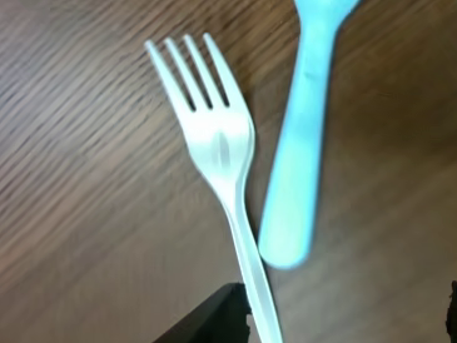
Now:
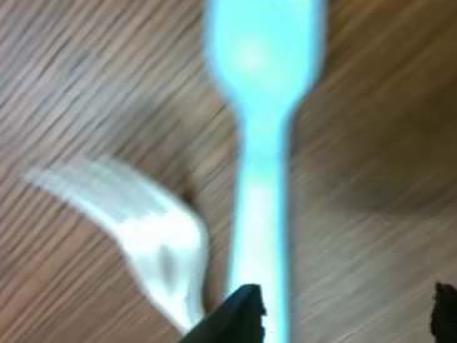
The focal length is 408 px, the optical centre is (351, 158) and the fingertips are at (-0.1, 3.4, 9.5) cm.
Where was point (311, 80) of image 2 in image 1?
[357, 3]
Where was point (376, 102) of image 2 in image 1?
[394, 29]
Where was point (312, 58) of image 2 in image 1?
out of view
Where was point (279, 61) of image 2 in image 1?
out of view
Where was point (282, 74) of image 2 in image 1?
out of view
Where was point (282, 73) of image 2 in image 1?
out of view
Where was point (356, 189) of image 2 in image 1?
[372, 101]
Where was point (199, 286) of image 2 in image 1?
[245, 176]
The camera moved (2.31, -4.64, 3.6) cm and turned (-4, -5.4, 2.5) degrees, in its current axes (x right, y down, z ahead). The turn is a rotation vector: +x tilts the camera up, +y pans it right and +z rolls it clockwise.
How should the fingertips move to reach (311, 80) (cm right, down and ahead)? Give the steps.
Same point in image 1: (357, 3)
Lens distortion: small
Corrected for the turn = (357, 3) rotated by (4, 5.4, -2.5) degrees = (389, -32)
Shift in y = -32 - 80 = -112 px
Pixels from centre = -32 - 158 = -190 px
Depth = (focal length · move down - pixels from centre · move ahead) / shift = (408 · (-4.64) - (-190) · 3.6) / (-112) = (-1893.12 - (-684)) / (-112) = -1209.12 / (-112) = 10.8 cm
Right of the camera = (x - centre x) · depth / focal length = (311 - 351) · 10.8 / 408 = -1.1 cm
Down from the camera = (y - centre y) · depth / focal length = (80 - 158) · 10.8 / 408 = -2.1 cm
From the fingertips = (right, down, depth) - fingertips = (-1.1, -2.1, 10.8) - (-0.1, 3.4, 9.5) = (-1.0, -5.5, 1.3) cm
Between the fingers? no
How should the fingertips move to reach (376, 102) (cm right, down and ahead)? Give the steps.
Same point in image 1: (394, 29)
Lens distortion: small
Corrected for the turn = (394, 29) rotated by (4, 5.4, -2.5) degrees = (428, -8)
Shift in y = -8 - 102 = -110 px
Pixels from centre = -8 - 158 = -166 px
Depth = (focal length · move down - pixels from centre · move ahead) / shift = (408 · (-4.64) - (-166) · 3.6) / (-110) = (-1893.12 - (-597.6)) / (-110) = -1295.52 / (-110) = 11.8 cm
Right of the camera = (x - centre x) · depth / focal length = (376 - 351) · 11.8 / 408 = 0.7 cm
Down from the camera = (y - centre y) · depth / focal length = (102 - 158) · 11.8 / 408 = -1.6 cm
From the fingertips = (right, down, depth) - fingertips = (0.7, -1.6, 11.8) - (-0.1, 3.4, 9.5) = (0.8, -5.0, 2.3) cm
Between the fingers? no
